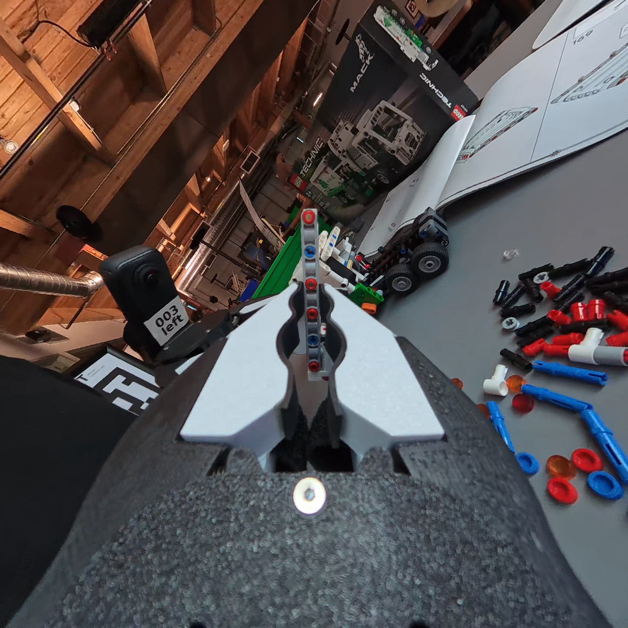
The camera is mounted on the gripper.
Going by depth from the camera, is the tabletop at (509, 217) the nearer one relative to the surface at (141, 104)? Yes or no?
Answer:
yes
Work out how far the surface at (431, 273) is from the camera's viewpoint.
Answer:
Looks like 0.235 m.
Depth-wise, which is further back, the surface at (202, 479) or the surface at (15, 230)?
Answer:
The farther one is the surface at (15, 230).
